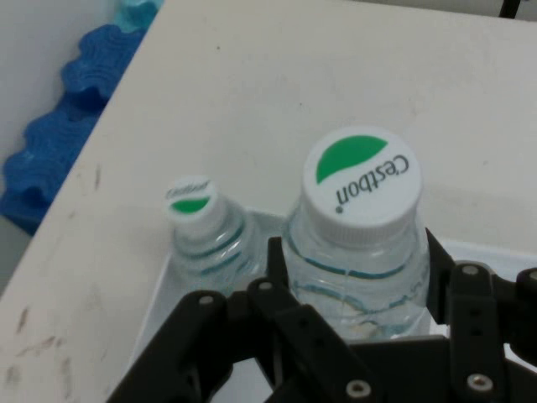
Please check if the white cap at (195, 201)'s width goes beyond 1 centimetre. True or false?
true
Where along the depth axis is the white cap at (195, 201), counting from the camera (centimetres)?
Close to 27.2 centimetres.
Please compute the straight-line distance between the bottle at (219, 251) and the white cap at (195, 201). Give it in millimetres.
Around 39 millimetres.
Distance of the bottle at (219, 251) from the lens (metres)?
0.296 metres.
